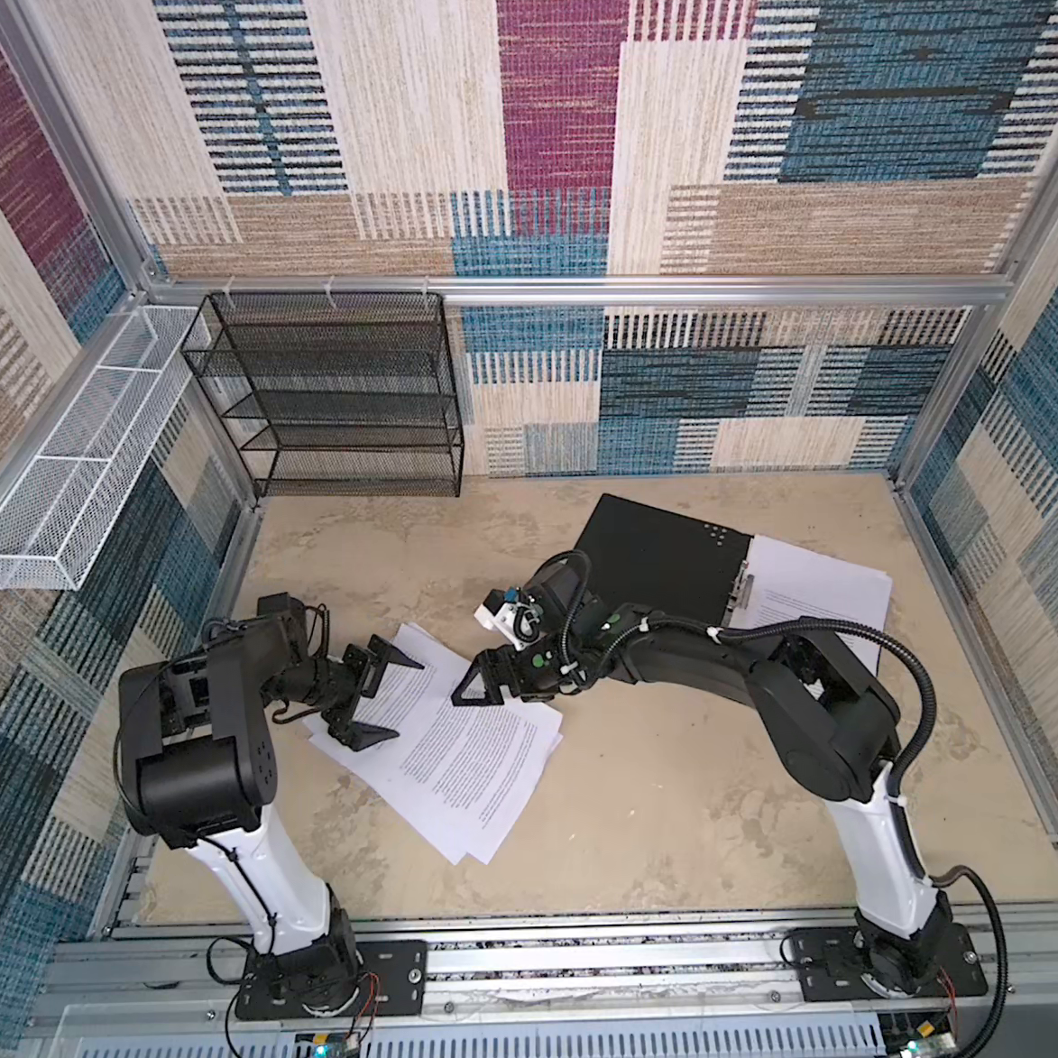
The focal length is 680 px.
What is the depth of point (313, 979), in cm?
68.7
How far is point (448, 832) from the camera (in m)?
0.855
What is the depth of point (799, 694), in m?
0.547
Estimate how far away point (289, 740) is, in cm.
91.3
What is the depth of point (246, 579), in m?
1.113
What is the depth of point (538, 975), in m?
0.763
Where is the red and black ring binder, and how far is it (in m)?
(677, 565), 1.114 m
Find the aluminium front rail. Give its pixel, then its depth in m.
(153, 979), 0.766 m
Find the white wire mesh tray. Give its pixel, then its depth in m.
(153, 357), 0.916 m
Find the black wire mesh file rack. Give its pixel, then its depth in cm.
(326, 394), 112.9 cm
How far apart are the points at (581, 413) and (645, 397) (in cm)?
11.2
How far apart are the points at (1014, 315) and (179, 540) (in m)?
1.278
